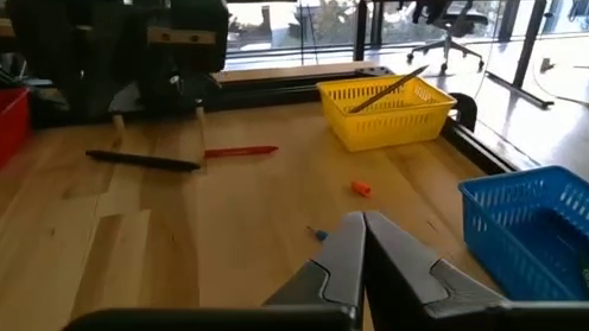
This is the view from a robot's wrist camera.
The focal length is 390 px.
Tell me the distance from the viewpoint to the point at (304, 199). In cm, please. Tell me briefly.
Depth: 39.0 cm.

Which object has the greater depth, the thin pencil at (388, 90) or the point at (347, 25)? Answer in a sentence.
It would be the point at (347, 25).

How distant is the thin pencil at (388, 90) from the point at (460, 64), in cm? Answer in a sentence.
I get 322.2 cm.

